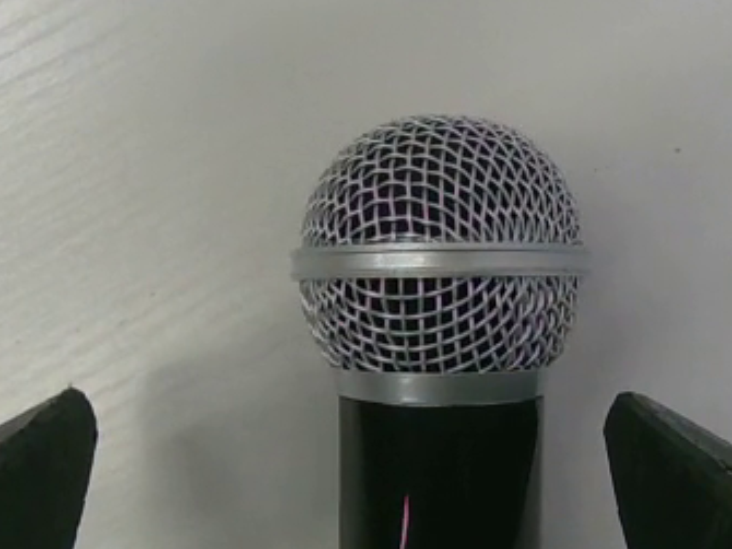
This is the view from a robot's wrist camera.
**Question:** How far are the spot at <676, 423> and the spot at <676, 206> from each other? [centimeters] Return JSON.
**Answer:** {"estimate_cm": 6.2}

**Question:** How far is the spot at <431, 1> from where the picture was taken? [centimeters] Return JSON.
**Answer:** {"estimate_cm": 17.4}

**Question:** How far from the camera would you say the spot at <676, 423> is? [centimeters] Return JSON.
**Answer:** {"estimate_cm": 12.6}

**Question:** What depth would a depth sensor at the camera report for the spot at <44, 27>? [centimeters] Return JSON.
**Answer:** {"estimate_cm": 17.2}

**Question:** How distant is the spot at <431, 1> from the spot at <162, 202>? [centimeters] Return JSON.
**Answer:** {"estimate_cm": 6.8}

